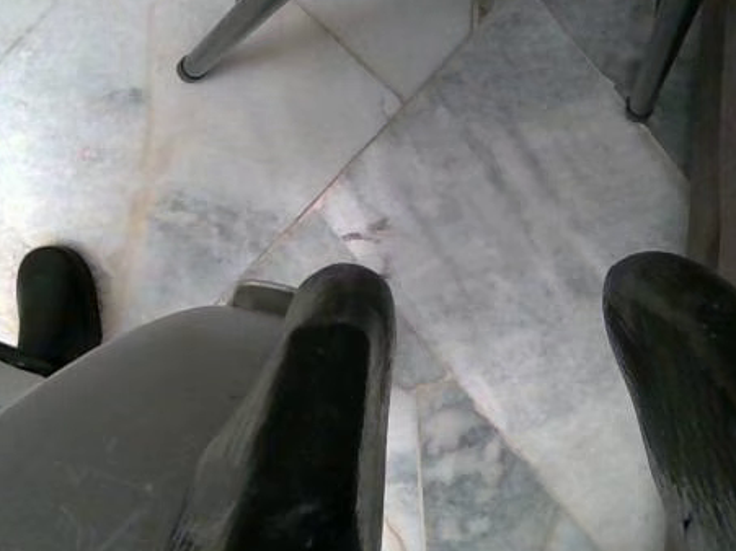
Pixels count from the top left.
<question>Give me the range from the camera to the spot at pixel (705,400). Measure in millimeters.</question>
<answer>~68 millimeters</answer>
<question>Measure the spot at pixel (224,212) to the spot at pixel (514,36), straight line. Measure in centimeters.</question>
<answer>~33.4 centimeters</answer>
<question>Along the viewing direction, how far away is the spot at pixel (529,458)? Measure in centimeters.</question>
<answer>~66.2 centimeters</answer>
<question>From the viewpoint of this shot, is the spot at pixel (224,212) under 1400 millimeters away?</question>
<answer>yes</answer>
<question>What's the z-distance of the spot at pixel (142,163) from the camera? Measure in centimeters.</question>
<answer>~65.1 centimeters</answer>
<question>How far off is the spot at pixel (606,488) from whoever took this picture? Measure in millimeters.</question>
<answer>~658 millimeters</answer>
